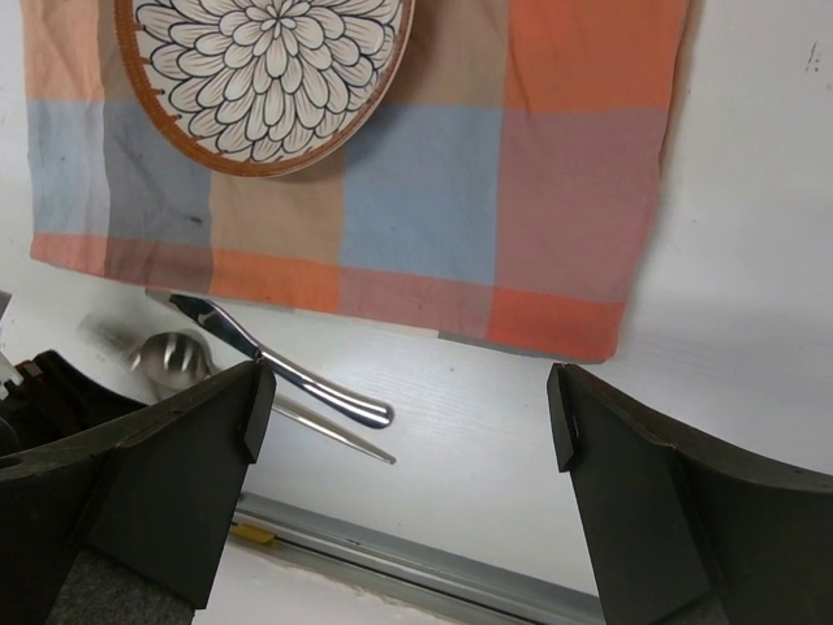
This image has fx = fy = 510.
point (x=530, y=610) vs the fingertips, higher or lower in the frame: lower
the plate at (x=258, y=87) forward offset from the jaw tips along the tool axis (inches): 9.7
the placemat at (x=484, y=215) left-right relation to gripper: right
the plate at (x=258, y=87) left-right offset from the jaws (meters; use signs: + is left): 0.109
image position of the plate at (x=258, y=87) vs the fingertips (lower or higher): higher
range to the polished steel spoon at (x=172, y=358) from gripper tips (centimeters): 30.6
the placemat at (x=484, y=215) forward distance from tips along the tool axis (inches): 6.3
